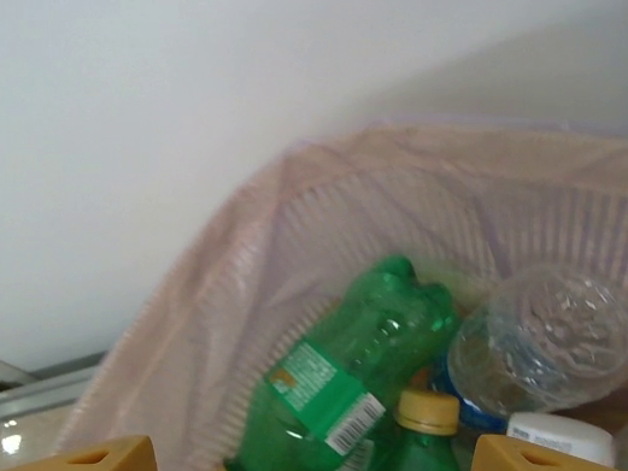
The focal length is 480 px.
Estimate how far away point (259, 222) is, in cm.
22.6
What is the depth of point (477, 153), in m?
0.188
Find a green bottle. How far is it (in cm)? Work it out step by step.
Pixel: (320, 400)
Endpoints: (282, 357), (367, 433)
Apparent size = √((367 − 282)² + (433 − 357)²) = 114 px
True size ≈ 5.6 cm
Depth = focal length × true size / apparent size = 480 × 5.6 / 114 = 23.6 cm
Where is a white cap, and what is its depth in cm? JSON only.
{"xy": [576, 439], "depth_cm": 18.3}
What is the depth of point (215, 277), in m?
0.222
